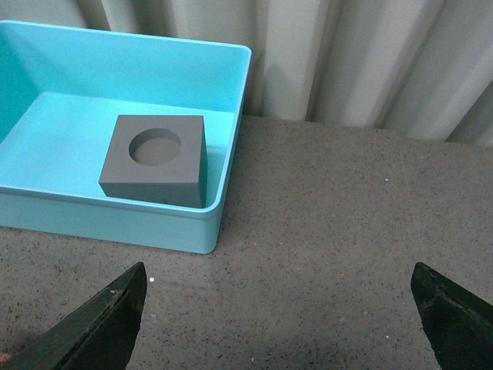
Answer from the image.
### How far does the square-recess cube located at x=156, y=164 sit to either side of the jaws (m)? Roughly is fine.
0.10 m to the left

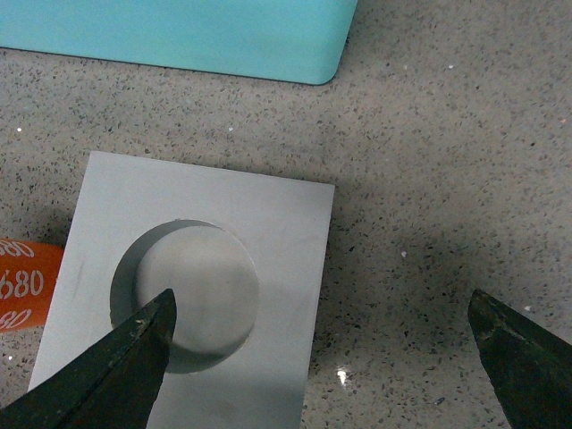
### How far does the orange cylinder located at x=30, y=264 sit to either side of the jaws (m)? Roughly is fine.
0.13 m to the left

